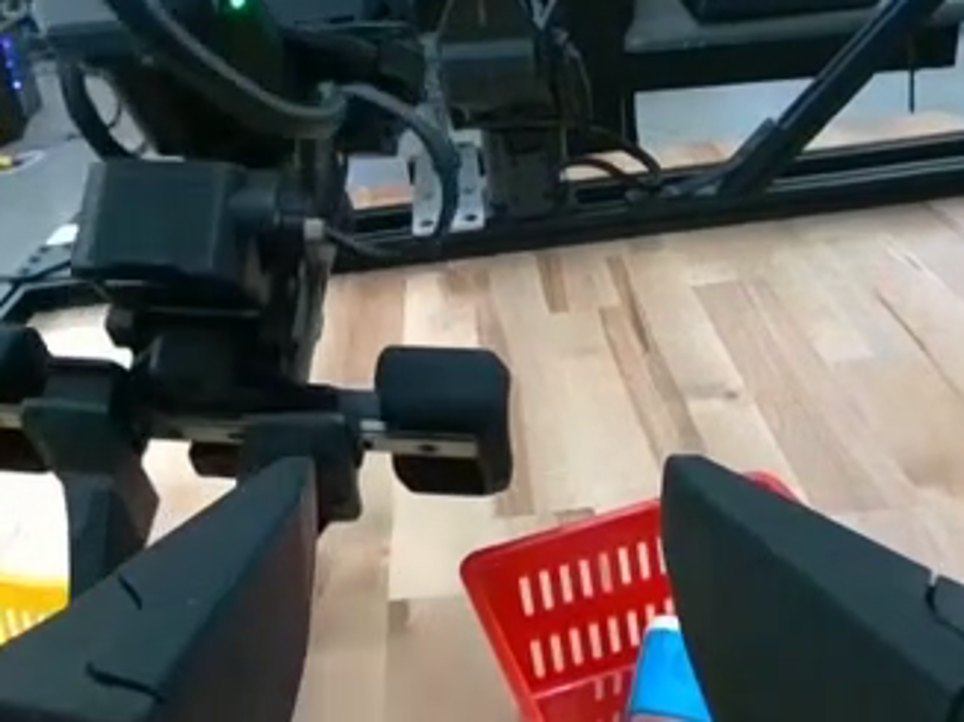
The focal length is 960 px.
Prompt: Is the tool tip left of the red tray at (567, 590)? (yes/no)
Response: Yes

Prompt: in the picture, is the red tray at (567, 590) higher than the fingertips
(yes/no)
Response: No

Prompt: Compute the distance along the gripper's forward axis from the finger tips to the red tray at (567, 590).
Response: 16.4 centimetres

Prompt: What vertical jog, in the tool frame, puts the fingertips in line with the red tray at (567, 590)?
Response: Down 13.0 centimetres

